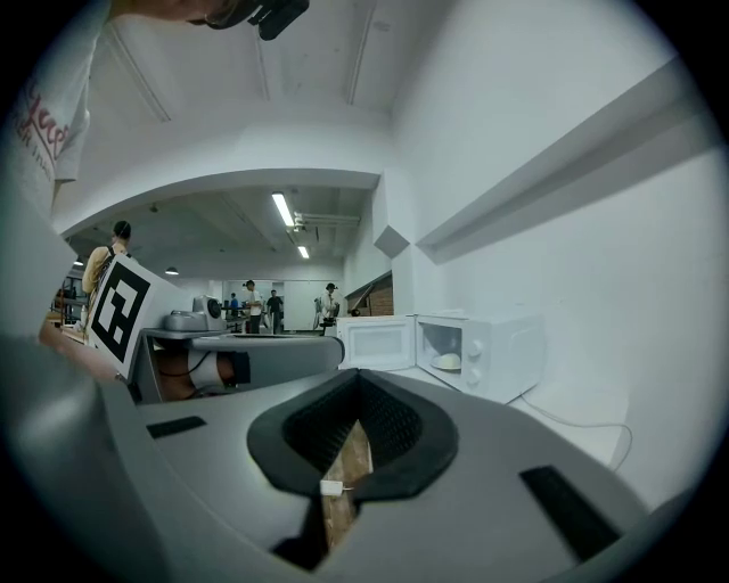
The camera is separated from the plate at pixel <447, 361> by 598 millimeters.
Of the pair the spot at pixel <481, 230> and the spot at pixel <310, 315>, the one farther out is the spot at pixel <310, 315>.
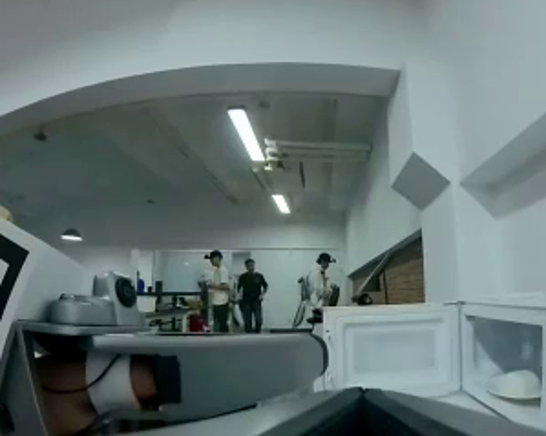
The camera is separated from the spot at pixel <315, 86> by 1481 millimeters.
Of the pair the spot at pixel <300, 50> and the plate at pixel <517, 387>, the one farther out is the spot at pixel <300, 50>.
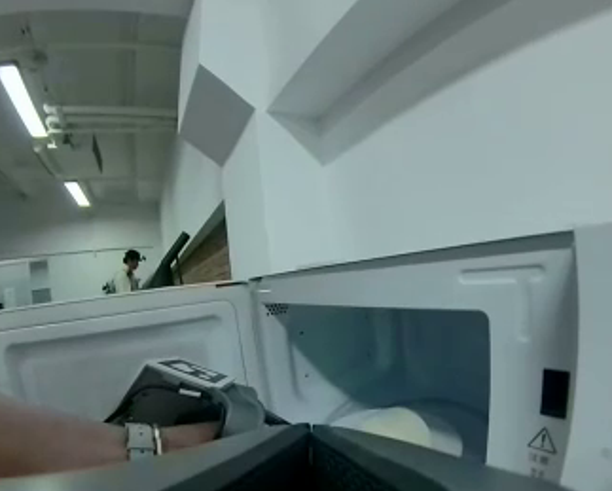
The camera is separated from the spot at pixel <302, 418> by 350 millimeters.
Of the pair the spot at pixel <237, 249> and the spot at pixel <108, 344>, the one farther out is the spot at pixel <237, 249>.
